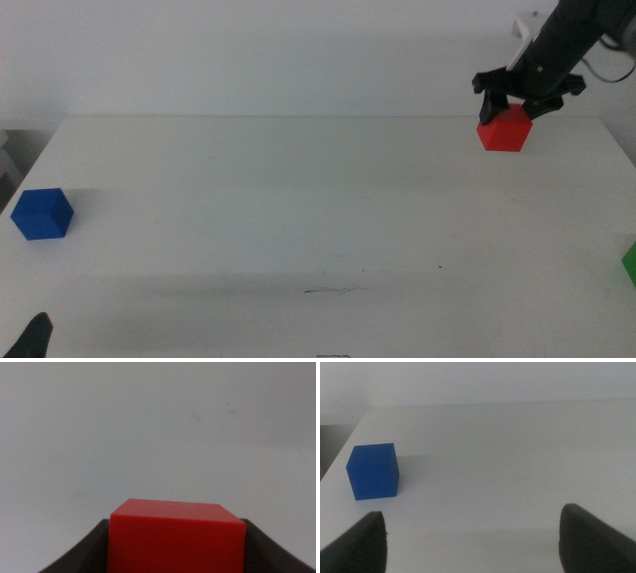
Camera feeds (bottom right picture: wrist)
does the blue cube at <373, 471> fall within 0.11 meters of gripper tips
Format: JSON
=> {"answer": false}
